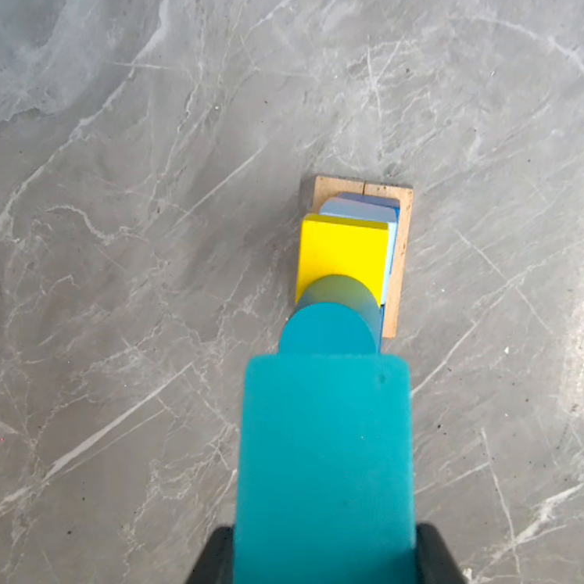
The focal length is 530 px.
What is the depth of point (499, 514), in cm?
30.8
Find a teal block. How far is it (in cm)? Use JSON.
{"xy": [324, 517], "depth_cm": 8.5}
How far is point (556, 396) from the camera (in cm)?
28.9
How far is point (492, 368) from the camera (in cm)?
29.0
